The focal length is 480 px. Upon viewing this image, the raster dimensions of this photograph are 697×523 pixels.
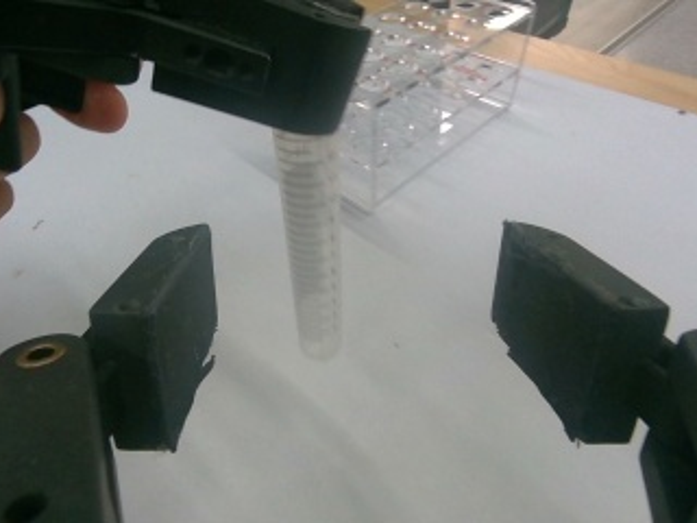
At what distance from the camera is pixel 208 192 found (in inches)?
11.86

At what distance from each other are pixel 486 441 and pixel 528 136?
0.724 feet

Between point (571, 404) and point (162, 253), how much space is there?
0.077 metres

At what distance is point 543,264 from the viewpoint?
8.9cm

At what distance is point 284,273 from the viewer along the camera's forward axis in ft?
0.831

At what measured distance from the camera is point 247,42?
0.282 feet

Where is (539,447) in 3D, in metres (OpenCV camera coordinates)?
(0.074, 0.073, 0.190)

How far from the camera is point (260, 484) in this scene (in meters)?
0.181

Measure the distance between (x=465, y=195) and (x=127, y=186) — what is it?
21.9 cm

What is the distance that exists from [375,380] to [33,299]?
0.187 meters

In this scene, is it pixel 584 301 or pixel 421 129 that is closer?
pixel 584 301

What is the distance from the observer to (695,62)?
177.9 centimetres

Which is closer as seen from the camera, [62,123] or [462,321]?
[462,321]

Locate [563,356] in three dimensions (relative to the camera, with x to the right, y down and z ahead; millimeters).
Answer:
(37, 16, 84)

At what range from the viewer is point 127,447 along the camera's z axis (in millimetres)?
73

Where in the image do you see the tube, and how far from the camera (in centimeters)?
[314,245], 13.5 centimeters

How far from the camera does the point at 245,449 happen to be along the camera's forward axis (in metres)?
0.190

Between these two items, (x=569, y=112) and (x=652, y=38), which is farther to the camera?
(x=652, y=38)
